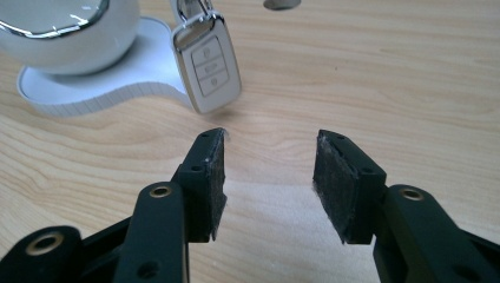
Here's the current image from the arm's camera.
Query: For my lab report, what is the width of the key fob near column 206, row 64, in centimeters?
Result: 3.7
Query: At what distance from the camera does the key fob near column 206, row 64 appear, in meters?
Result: 0.169
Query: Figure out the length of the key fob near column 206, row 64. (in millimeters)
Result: 61
